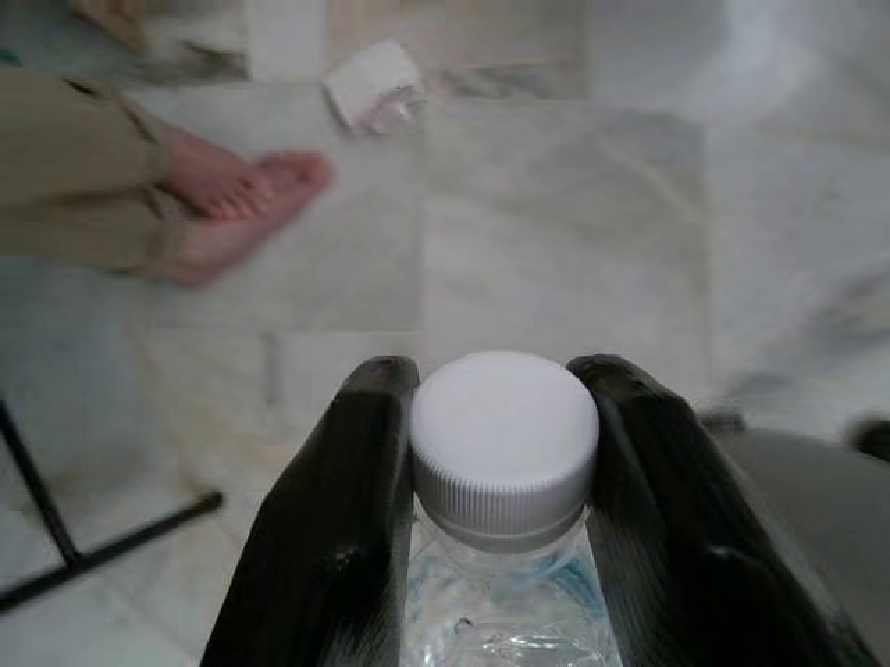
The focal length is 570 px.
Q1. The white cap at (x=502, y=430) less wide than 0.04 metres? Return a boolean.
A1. true

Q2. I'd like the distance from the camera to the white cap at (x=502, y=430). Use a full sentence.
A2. As far as I can tell, the white cap at (x=502, y=430) is 0.08 metres from the camera.

